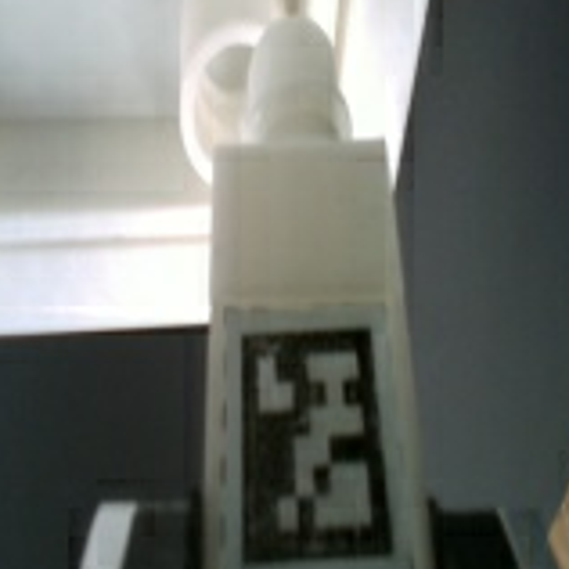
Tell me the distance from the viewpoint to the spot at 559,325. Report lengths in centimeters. ~26.8 cm
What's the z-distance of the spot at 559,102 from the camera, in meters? ~0.214 m
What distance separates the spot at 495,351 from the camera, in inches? ~10.6 in
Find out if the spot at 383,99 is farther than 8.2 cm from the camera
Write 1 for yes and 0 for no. 1
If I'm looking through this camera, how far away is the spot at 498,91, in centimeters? ~20.7 cm
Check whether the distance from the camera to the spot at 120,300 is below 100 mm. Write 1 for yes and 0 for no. 0
